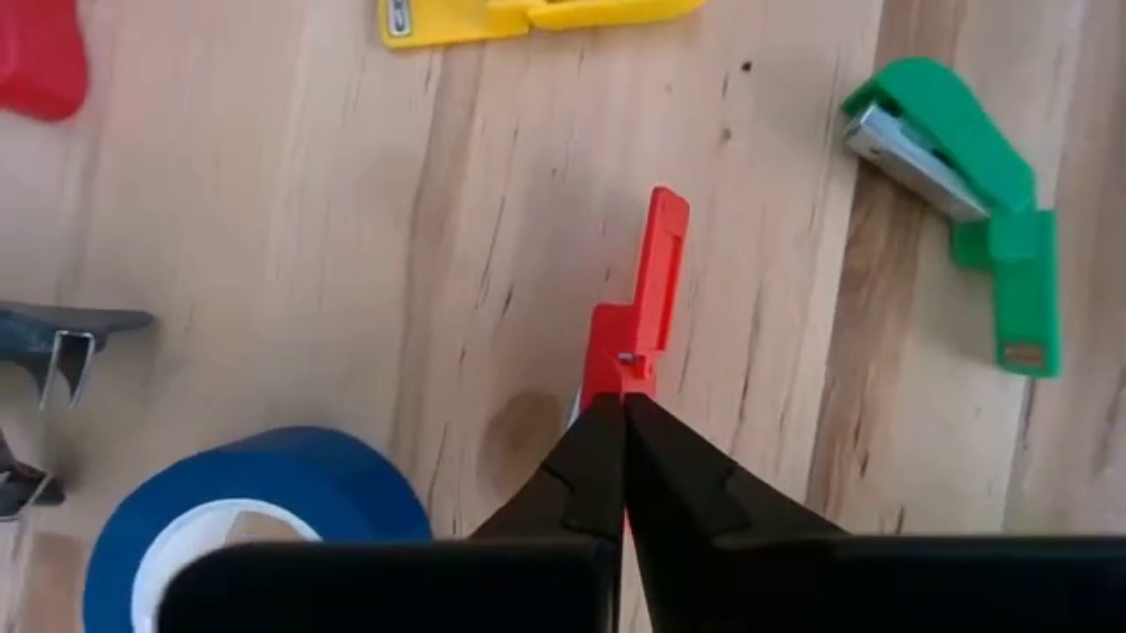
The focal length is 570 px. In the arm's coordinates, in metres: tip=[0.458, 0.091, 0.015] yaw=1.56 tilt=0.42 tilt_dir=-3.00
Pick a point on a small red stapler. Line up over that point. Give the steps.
Small red stapler: at (646, 291)
Spot straight below the gripper: (628, 401)
Error right in the image ≈ 0.003 m
Error up in the image ≈ 0.023 m
Image right, in the arm's axes = (cos(yaw), sin(yaw)) = (cos(1.56), sin(1.56)) = (0.011, 1.000)
Image up, in the arm's axes = (-sin(yaw), cos(yaw)) = (-1.000, 0.011)
Move = error right × image right + error up × image up = 0.003 × (0.011, 1.000) + 0.023 × (-1.000, 0.011) = (-0.023, 0.003) m
Goal = tip + move = (0.458, 0.091) + (-0.023, 0.003) = (0.435, 0.094) m
Distance to move = √((-0.023)² + 0.003²) = 0.023 m
Lined up before the move (within 0.02 m)? 0.023 ≥ 0.02, so no
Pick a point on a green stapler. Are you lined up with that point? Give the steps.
Green stapler: at (959, 167)
Spot straight below the gripper: (628, 401)
Error right in the image ≈ 0.065 m
Error up in the image ≈ 0.048 m
Image right, in the arm's axes = (cos(yaw), sin(yaw)) = (cos(1.56), sin(1.56)) = (0.011, 1.000)
Image up, in the arm's axes = (-sin(yaw), cos(yaw)) = (-1.000, 0.011)
Move = error right × image right + error up × image up = 0.065 × (0.011, 1.000) + 0.048 × (-1.000, 0.011) = (-0.047, 0.066) m
Goal = tip + move = (0.458, 0.091) + (-0.047, 0.066) = (0.411, 0.157) m
Distance to move = √((-0.047)² + 0.066²) = 0.081 m
Lined up (within 0.02 m)? 0.081 ≥ 0.02, so no
